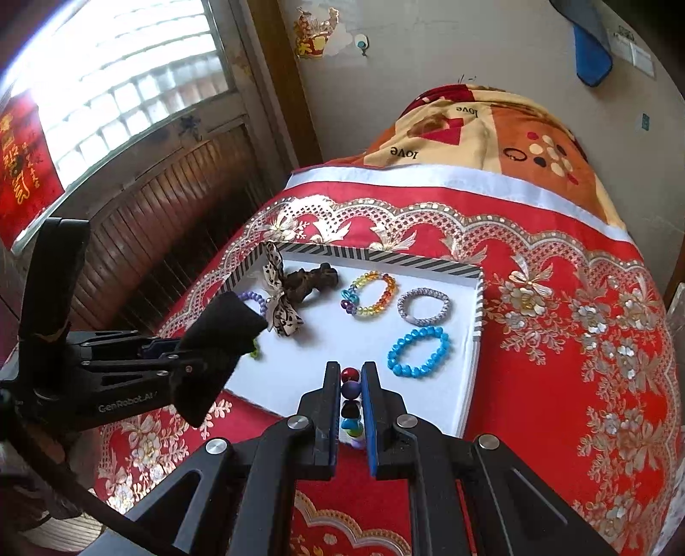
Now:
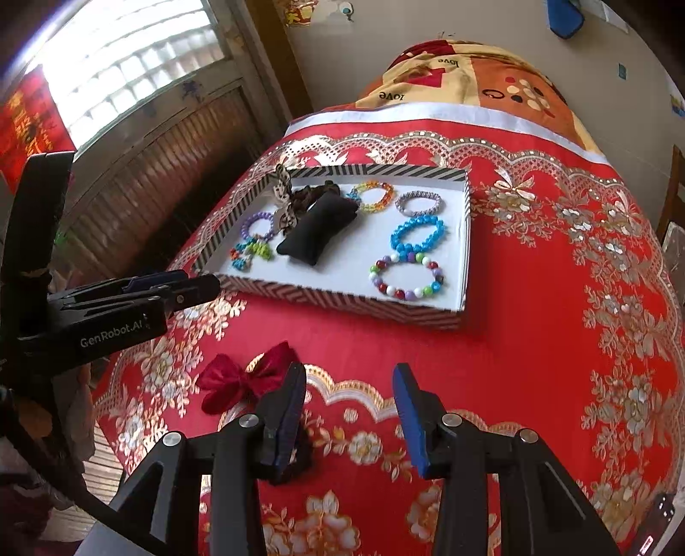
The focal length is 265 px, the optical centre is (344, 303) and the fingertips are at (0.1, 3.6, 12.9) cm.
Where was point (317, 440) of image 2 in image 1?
[297, 554]
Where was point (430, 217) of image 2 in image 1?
[434, 329]
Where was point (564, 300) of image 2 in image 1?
[565, 425]
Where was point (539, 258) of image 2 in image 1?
[546, 377]
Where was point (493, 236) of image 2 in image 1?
[502, 352]
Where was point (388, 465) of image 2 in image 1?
out of view
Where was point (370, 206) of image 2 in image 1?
[368, 309]
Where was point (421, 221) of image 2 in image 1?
[424, 333]
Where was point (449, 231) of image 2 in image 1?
[453, 347]
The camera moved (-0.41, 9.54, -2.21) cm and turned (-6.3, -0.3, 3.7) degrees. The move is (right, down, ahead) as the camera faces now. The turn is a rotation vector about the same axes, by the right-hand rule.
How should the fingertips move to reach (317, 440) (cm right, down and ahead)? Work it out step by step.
In image 1: (297, 554)
Lens distortion: too large to triangulate
Depth ≈ 20.1 cm
Right of the camera ≈ -2.3 cm
Down from the camera ≈ 11.6 cm
Offset = (right, down, depth) - fingertips = (-2.3, 11.6, 20.1) - (0.1, 3.6, 12.9) = (-2.4, 8.0, 7.2) cm
Would the fingertips close on that exact spot? no
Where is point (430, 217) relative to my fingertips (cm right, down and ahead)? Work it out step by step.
In image 1: (434, 329)
Lens distortion: too large to triangulate
Depth ≈ 29.7 cm
Right of the camera ≈ 10.3 cm
Down from the camera ≈ -10.4 cm
Offset = (right, down, depth) - fingertips = (10.3, -10.4, 29.7) - (0.1, 3.6, 12.9) = (10.2, -14.0, 16.8) cm
Would the fingertips close on that exact spot? no
